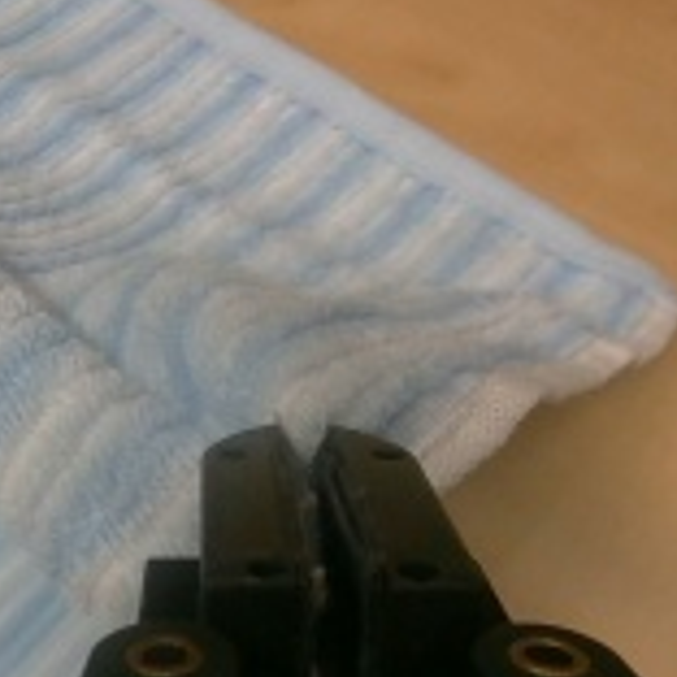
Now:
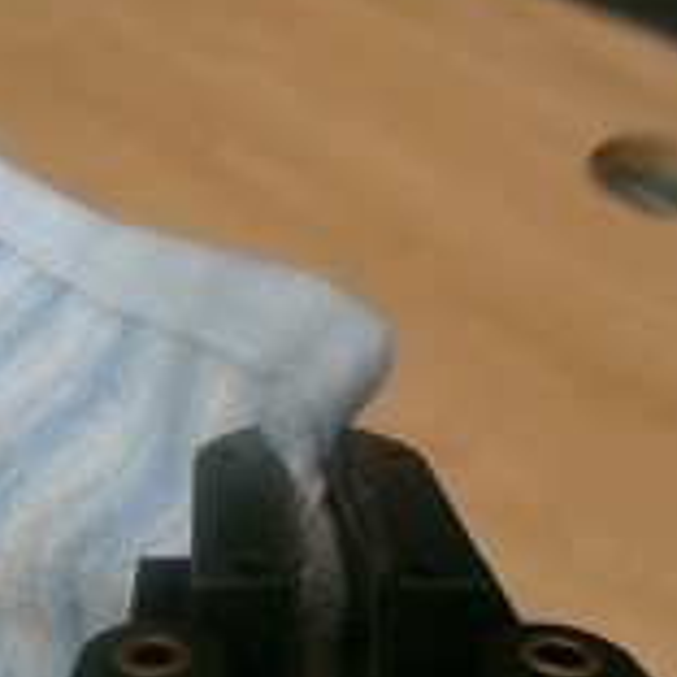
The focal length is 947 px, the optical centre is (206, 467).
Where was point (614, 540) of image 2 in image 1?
[658, 135]
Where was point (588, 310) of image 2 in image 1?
out of view
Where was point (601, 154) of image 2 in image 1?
out of view
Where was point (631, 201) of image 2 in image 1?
out of view
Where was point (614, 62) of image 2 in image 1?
out of view
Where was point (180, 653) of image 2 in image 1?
on the gripper
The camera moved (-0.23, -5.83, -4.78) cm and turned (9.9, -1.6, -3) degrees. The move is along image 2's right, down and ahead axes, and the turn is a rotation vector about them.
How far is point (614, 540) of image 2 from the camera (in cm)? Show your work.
Match in image 1: (658, 135)
Lens distortion: small
Corrected for the turn = (658, 135) rotated by (-9.9, 1.6, 3) degrees = (683, 330)
Parallax in y = 330 - 540 = -210 px
Pixels from centre = 330 - 467 = -137 px
Depth = (focal length * move down - pixels from centre * move ahead) / parallax = (947 * (-5.83) - (-137) * (-4.78)) / (-210) = (-5521.01 - 654.86) / (-210) = -6175.87 / (-210) = 29.4 cm
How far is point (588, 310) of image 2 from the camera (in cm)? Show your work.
Match in image 1: out of view, so can't triangulate
Depth: about 34.3 cm
